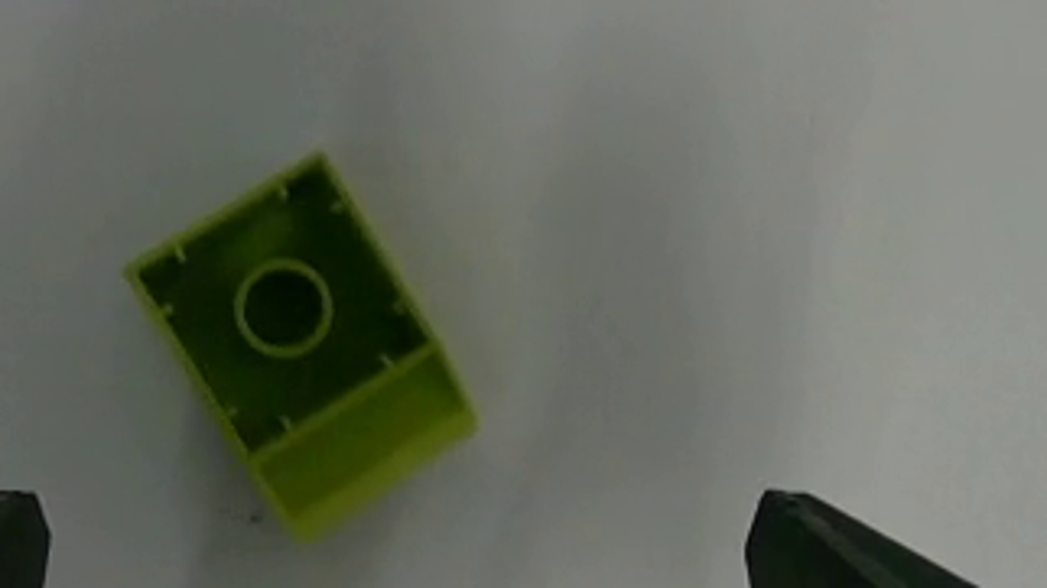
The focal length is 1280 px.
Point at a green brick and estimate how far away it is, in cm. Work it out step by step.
Pixel: (281, 303)
Edges: (222, 210), (393, 482)
Apparent size = √((393 − 222)² + (482 − 210)²) = 321 px
Physical size ≈ 4.5 cm
Depth = focal length × physical size ÷ apparent size = 1280 × 4.5 ÷ 321 = 17.9 cm
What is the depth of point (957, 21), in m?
0.214
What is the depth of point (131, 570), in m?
0.189
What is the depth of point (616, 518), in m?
0.203
